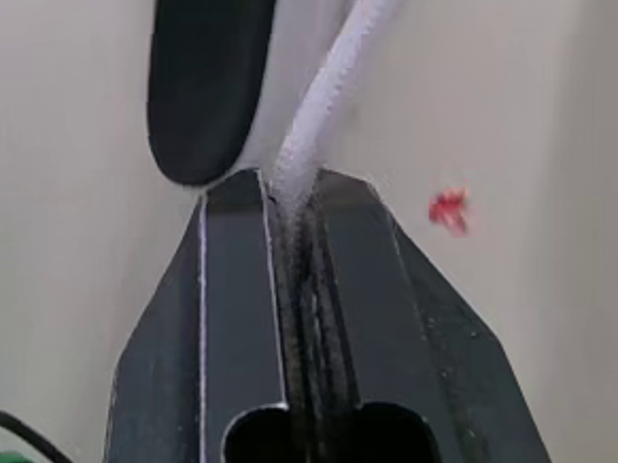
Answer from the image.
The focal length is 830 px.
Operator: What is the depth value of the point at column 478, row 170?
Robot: 18.9cm from the camera.
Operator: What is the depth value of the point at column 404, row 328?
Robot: 6.9cm from the camera.
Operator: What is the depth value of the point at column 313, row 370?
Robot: 7.2cm from the camera.
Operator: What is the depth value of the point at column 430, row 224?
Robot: 19.9cm from the camera.
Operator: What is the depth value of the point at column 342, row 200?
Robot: 8.3cm from the camera.
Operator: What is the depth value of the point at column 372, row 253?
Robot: 7.6cm from the camera.
